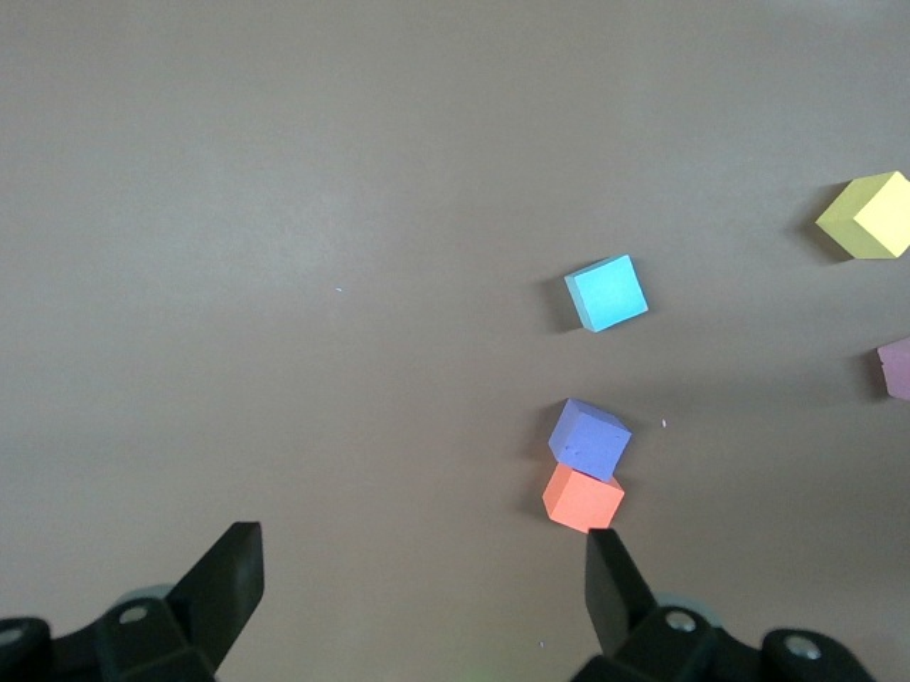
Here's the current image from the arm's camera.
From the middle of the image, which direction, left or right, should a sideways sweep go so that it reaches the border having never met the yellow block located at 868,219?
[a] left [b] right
a
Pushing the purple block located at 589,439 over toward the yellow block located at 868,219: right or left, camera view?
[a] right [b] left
a
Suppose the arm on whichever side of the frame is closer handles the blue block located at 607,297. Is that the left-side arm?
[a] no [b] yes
a
